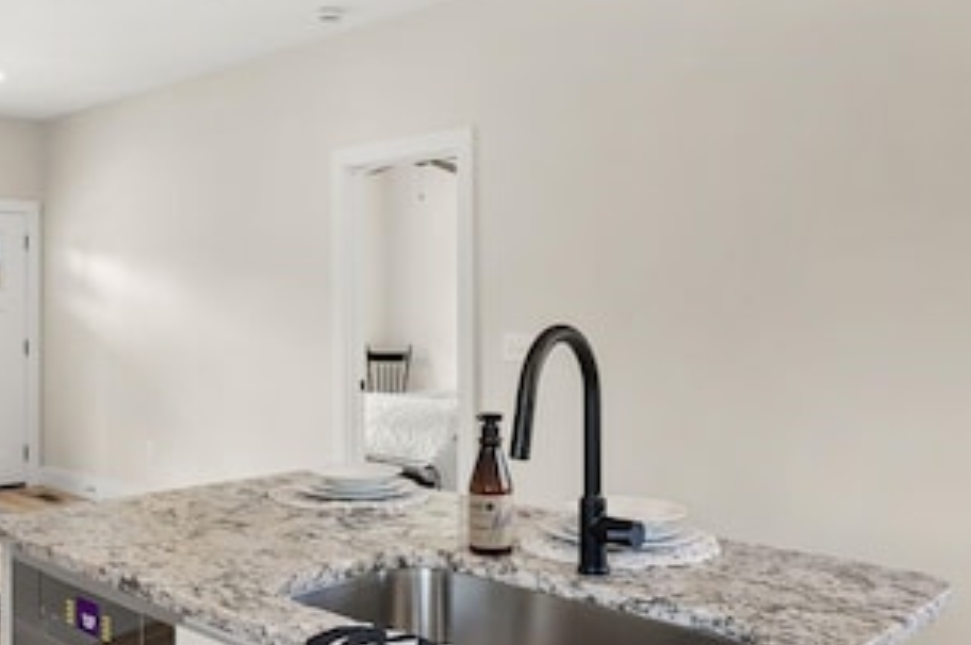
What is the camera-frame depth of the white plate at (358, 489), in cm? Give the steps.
Edge pixels: (301, 490), (416, 490)
Physical size across the line of sight ≈ 24.2 cm
Size in the image = 416 - 301 = 115 px
Focal length ≈ 1000 px
Distance = focal length · physical size / size in the image = 1000 · 24.2 / 115 = 210.4 cm
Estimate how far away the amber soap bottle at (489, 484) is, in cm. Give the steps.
Edge pixels: (491, 411), (491, 556)
Physical size across the line of sight ≈ 26.6 cm
Size in the image = 556 - 411 = 145 px
Distance = focal length · physical size / size in the image = 1000 · 26.6 / 145 = 183.4 cm
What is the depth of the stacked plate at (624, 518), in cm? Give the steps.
Edge pixels: (550, 523), (693, 530)
Physical size across the line of sight ≈ 24.2 cm
Size in the image = √((693 - 550)² + (530 - 523)²) = 143 px
Distance = focal length · physical size / size in the image = 1000 · 24.2 / 143 = 169.2 cm
